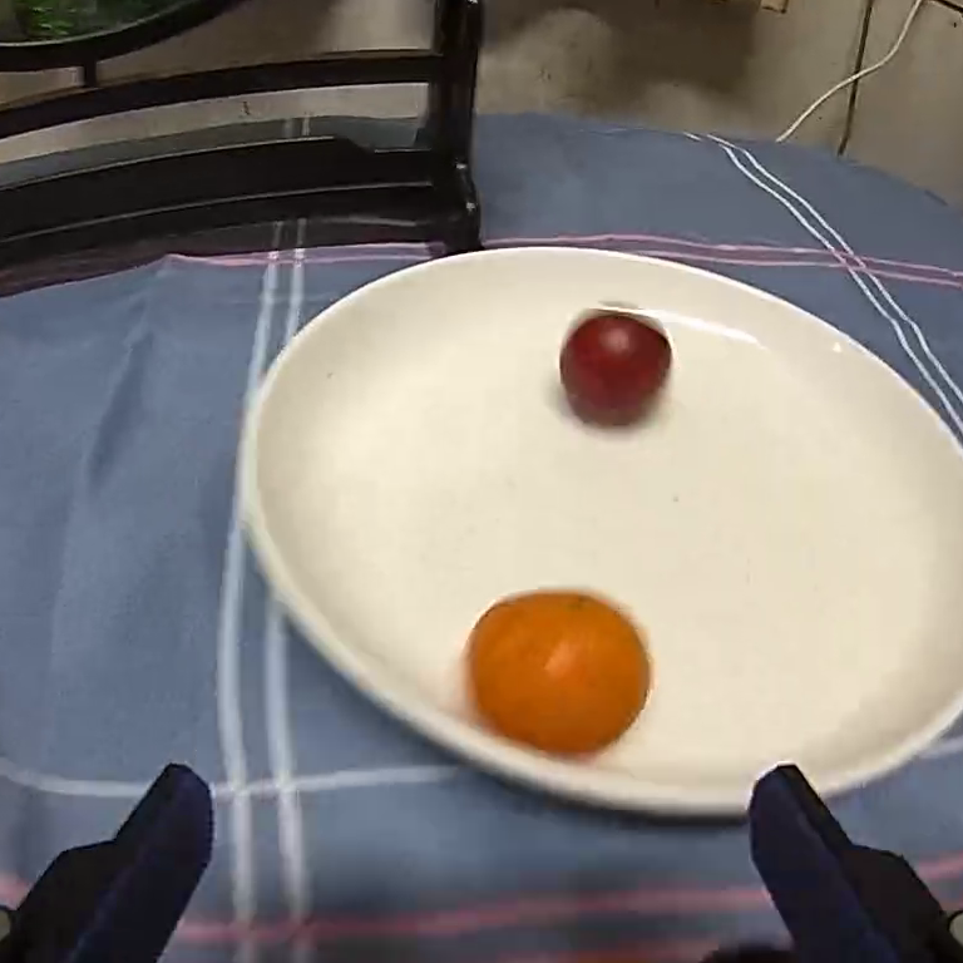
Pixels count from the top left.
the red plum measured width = 4 cm
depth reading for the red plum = 26 cm
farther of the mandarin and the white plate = the white plate
